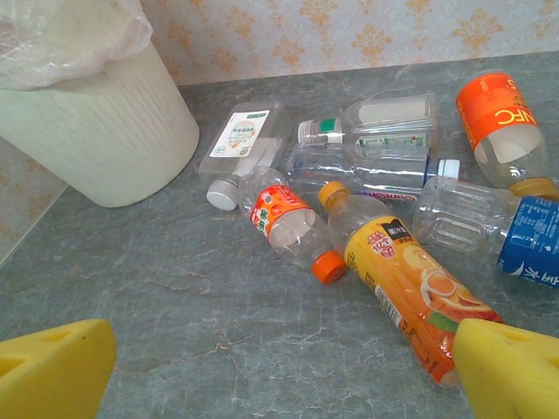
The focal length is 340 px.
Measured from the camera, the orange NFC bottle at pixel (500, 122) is 12.5 inches away.
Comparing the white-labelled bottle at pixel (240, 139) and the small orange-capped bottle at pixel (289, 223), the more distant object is the white-labelled bottle.
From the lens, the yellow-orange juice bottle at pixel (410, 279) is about 10.1 inches away.
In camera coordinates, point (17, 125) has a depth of 15.7 inches.
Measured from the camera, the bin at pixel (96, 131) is 16.7 inches away.
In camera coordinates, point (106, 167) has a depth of 18.3 inches.
